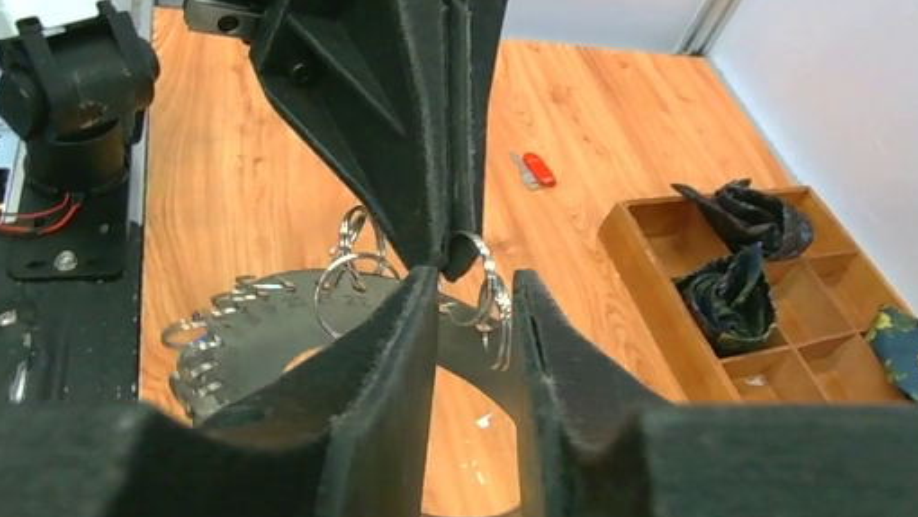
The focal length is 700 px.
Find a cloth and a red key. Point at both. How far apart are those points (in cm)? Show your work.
Cloth: at (728, 298), depth ~ 58.6 cm
Red key: at (535, 163), depth ~ 72.1 cm
Gap in the image plane ~ 19.6 cm
Depth gap = 72.1 - 58.6 = 13.5 cm
Total distance = sqrt(gap in the image plane**2 + depth gap**2) = sqrt(19.6**2 + 13.5**2) = 23.8 cm
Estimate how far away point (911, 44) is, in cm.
74.5
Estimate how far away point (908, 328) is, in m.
0.613
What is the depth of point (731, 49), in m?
0.991
